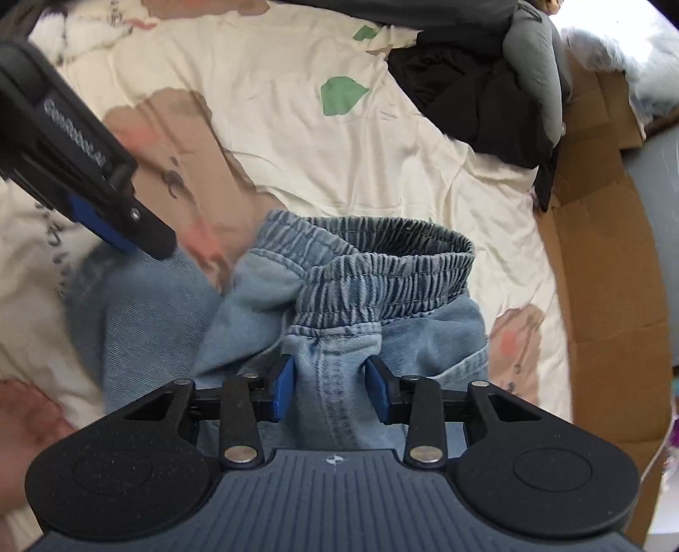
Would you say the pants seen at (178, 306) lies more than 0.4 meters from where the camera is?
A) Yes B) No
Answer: B) No
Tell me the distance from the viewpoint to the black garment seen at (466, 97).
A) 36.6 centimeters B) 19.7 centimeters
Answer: A) 36.6 centimeters
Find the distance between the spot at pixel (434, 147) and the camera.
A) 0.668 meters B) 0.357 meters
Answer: B) 0.357 meters
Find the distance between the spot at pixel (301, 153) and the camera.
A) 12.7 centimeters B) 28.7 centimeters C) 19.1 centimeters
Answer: B) 28.7 centimeters
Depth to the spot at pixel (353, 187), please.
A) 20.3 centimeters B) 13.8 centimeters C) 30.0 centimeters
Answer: C) 30.0 centimeters
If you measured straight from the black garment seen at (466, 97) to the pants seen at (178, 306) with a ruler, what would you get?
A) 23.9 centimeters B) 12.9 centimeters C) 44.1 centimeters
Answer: C) 44.1 centimeters
